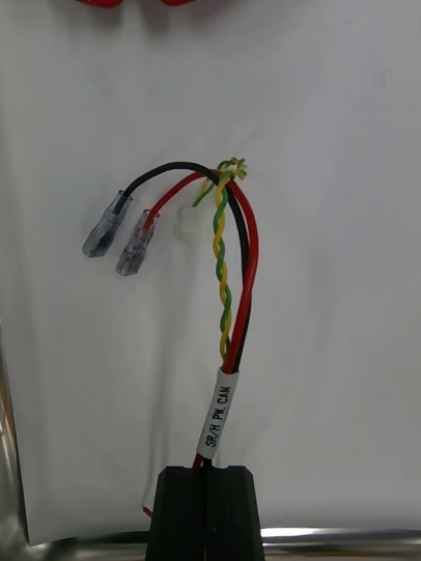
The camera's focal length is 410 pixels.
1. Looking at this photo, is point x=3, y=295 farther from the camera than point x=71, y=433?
no
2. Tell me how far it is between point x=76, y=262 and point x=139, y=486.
10.2 centimeters
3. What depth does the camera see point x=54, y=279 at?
13.3 centimeters
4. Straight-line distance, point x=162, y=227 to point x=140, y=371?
5.5 centimeters
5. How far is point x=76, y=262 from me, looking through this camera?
13.1 centimeters
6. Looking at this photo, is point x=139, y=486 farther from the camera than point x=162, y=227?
yes
